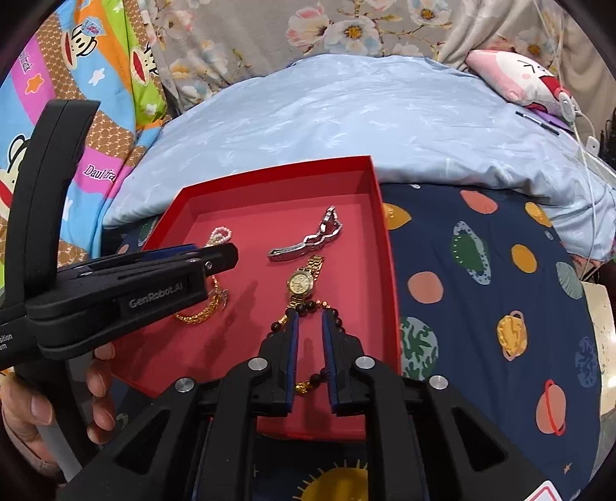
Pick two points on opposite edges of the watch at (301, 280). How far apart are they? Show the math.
Physical size ≈ 2.0 cm
Edge pixels: (290, 276), (314, 285)
Size in pixels = √((314 − 290)² + (285 − 276)²) = 26 px
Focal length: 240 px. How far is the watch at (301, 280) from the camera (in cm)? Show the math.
Depth = focal length × physical size ÷ size in pixels = 240 × 2.0 ÷ 26 = 18.5 cm
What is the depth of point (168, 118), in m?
0.697
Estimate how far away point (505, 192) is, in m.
0.220
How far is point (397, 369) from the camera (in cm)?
9.9
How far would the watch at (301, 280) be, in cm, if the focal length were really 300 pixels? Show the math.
Depth = focal length × physical size ÷ size in pixels = 300 × 2.0 ÷ 26 = 23.1 cm
